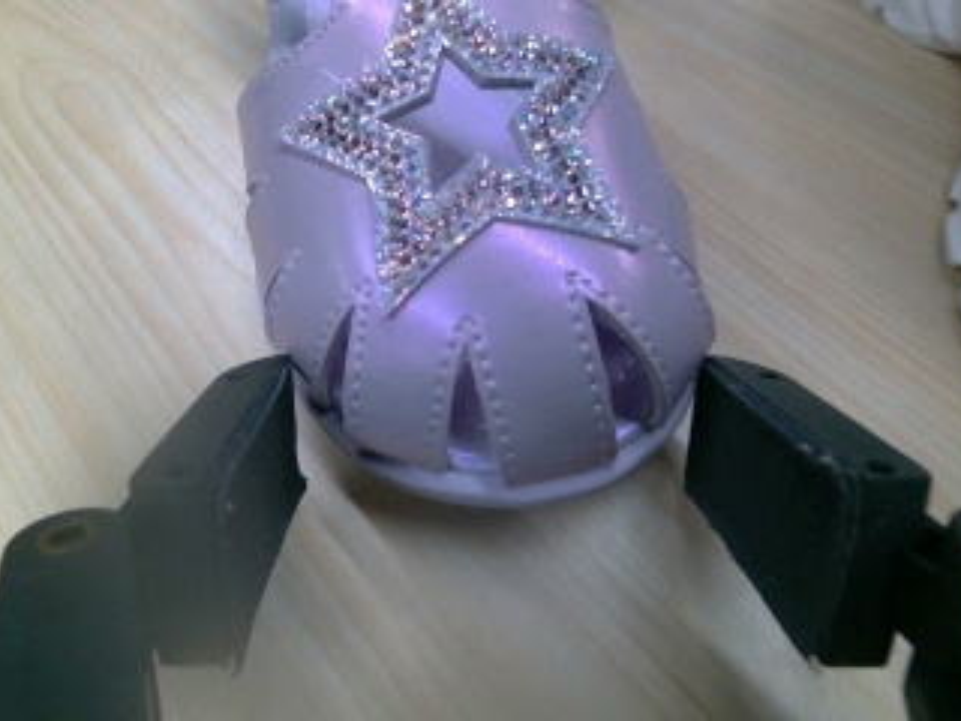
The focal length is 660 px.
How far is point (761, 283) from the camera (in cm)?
12.7
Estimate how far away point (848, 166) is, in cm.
13.6
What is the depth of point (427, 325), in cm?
7.3
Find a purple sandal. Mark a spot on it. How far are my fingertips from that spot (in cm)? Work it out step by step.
Where the fingertips would meet: pixel (486, 397), depth: about 11.2 cm
Purple sandal: pixel (485, 310), depth: about 7.2 cm
Ahead = object depth - fingertip depth = 7.2 - 11.2 = -4.0 cm
Right of the fingertips: about -0.3 cm
Down from the fingertips: about -1.2 cm
Total distance = sqrt(ahead^2 + right^2 + down^2) = sqrt((-4.0)^2 + (-0.3)^2 + (-1.2)^2) = 4.2 cm
